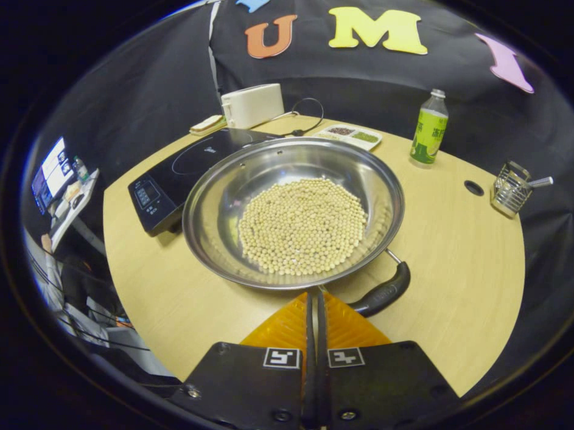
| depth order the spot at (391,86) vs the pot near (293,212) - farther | the spot at (391,86) |
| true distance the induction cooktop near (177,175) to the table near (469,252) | 22.0 inches |
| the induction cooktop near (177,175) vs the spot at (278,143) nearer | the spot at (278,143) |
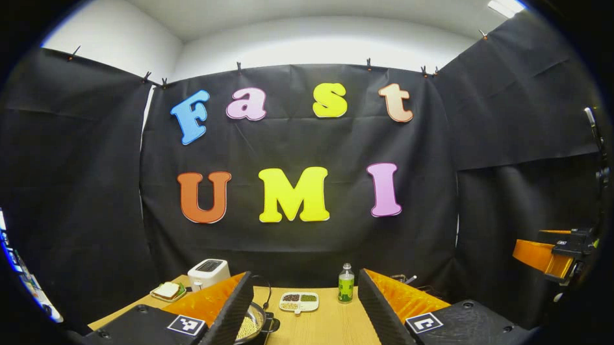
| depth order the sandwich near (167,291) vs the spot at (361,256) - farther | the spot at (361,256) |
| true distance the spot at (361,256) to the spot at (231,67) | 58.9 inches |
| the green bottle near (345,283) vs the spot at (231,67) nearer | the green bottle near (345,283) |
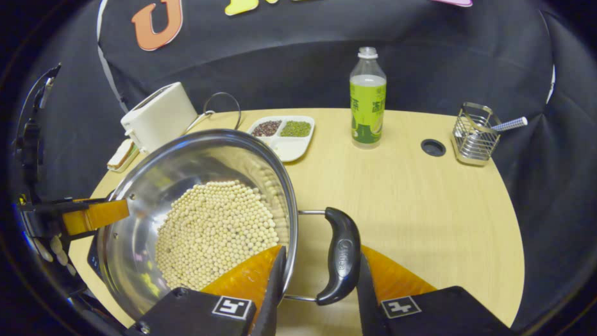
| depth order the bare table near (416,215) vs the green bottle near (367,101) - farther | the green bottle |
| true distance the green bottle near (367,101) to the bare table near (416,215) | 8.9 inches |
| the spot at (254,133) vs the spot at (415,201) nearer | the spot at (415,201) |
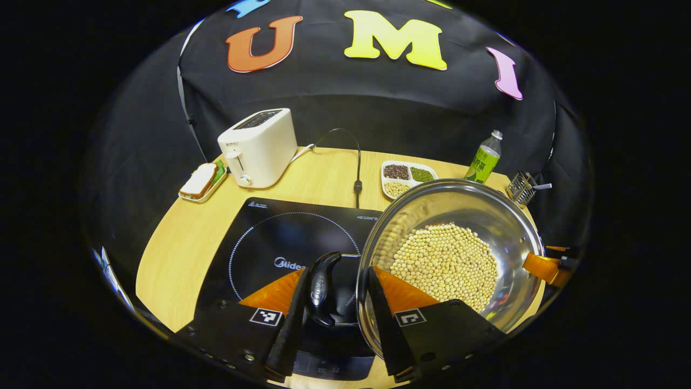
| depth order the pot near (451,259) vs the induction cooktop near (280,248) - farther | the induction cooktop |
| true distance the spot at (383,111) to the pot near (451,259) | 19.7 inches |
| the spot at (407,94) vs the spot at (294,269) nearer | the spot at (294,269) |
